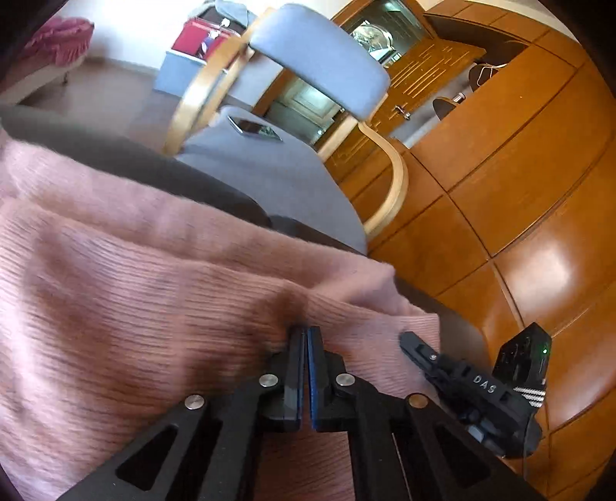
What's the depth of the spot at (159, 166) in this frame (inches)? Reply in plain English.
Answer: That's 5.9 inches.
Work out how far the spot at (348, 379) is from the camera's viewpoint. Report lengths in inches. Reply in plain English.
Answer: Close to 3.2 inches.
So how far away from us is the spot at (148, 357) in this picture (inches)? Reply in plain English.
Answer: About 3.0 inches.
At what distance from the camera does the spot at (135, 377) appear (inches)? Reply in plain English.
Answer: Roughly 2.7 inches.
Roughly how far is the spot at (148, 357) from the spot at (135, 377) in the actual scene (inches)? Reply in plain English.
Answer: I get 0.4 inches.
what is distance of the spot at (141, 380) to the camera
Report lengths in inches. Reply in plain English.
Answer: I'd estimate 2.8 inches.
